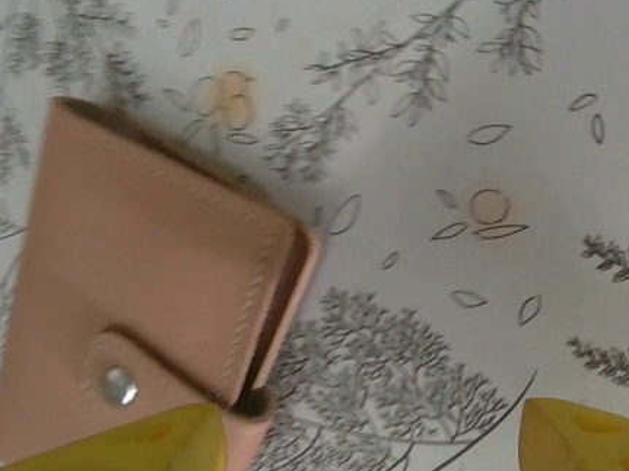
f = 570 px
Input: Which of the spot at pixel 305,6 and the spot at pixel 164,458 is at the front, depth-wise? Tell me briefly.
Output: It looks like the spot at pixel 164,458 is nearer.
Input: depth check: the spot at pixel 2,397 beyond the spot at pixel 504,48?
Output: Yes.
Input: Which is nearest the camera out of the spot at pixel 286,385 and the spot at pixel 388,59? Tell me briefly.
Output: Going with the spot at pixel 388,59.
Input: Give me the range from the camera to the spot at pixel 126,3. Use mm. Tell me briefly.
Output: Roughly 145 millimeters from the viewpoint.
